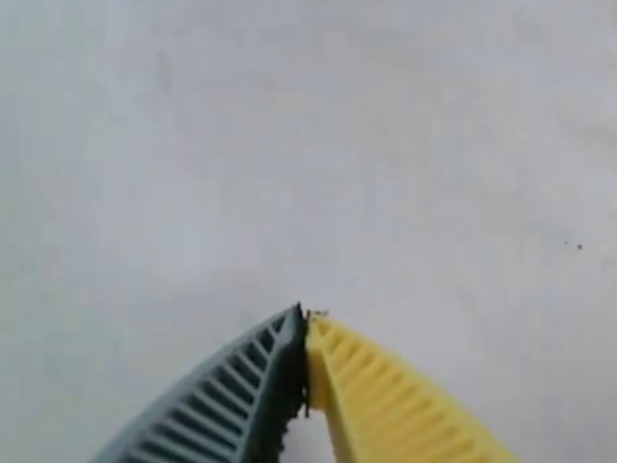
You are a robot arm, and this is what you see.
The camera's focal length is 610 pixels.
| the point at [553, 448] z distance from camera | 134 mm |
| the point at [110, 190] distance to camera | 162 mm |
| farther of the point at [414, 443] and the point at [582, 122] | the point at [582, 122] |
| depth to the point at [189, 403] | 99 mm |
